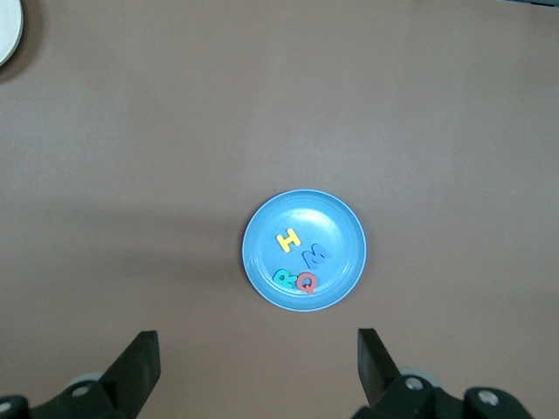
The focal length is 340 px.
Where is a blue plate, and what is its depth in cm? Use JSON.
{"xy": [303, 242], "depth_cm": 55.2}
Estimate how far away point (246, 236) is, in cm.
53.4
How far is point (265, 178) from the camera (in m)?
0.56
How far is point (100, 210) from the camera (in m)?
0.55
